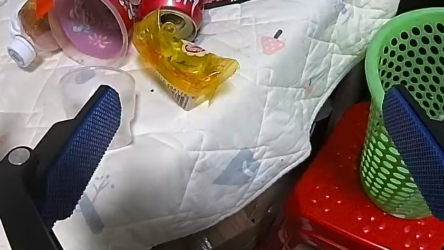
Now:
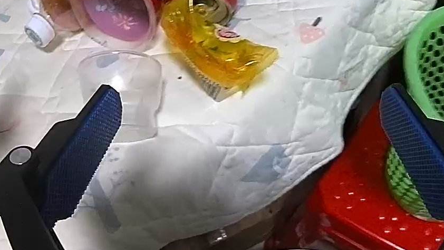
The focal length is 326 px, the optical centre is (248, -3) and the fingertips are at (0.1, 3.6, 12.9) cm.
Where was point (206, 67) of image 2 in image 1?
[174, 80]
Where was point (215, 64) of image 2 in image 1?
[183, 76]
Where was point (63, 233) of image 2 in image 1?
[60, 233]
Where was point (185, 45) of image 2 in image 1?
[155, 60]
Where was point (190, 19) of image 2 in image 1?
[159, 36]
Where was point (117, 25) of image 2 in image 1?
[93, 44]
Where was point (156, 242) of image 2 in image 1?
[140, 245]
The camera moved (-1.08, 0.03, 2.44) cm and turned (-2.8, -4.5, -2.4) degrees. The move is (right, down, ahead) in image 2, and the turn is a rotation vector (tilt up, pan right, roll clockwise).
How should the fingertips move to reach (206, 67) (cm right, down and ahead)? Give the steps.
In image 1: (174, 80)
Lens distortion: small
With the camera's turn undone = (174, 80) rotated by (2.8, 4.5, 2.4) degrees = (198, 60)
Disparity in x = 198 − 206 = -8 px, too small to triangulate
Depth ≈ 22.8 cm
Right of the camera ≈ -3.0 cm
Down from the camera ≈ 5.1 cm
From the fingertips = (right, down, depth) − fingertips = (-3.0, 5.1, 22.8) − (0.1, 3.6, 12.9) = (-3.1, 1.5, 9.9) cm
Between the fingers? no
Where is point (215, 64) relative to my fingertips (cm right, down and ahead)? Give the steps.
In image 1: (183, 76)
Lens distortion: small
With the camera's turn undone = (183, 76) rotated by (2.8, 4.5, 2.4) degrees = (207, 56)
Disparity in x = 207 − 215 = -8 px, too small to triangulate
Depth ≈ 23.0 cm
Right of the camera = (x − centre x) × depth ÷ focal length = (215 − 248) × 23.0 ÷ 326 = -2.3 cm
Down from the camera = (y − centre y) × depth ÷ focal length = (64 − (-3)) × 23.0 ÷ 326 = 4.7 cm
From the fingertips = (right, down, depth) − fingertips = (-2.3, 4.7, 23.0) − (0.1, 3.6, 12.9) = (-2.4, 1.1, 10.1) cm
Between the fingers? no
